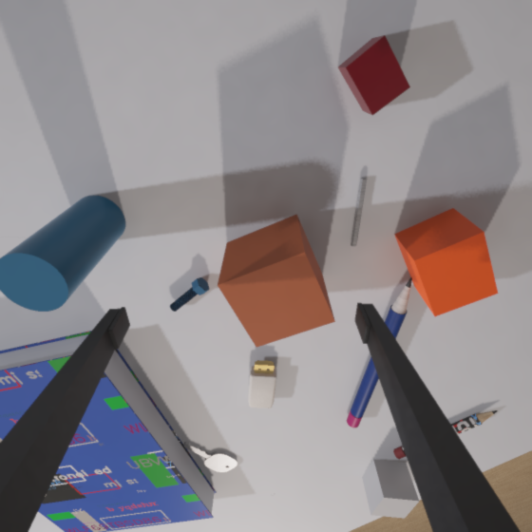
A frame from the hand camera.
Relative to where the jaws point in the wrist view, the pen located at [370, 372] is 0.101 m down.
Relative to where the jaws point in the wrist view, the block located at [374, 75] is 0.086 m up.
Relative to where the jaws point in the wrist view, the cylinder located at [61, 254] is 0.024 m up.
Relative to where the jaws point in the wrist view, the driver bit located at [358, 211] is 0.021 m up.
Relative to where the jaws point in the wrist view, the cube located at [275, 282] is 0.001 m up.
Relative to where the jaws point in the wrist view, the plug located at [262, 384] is 0.112 m down.
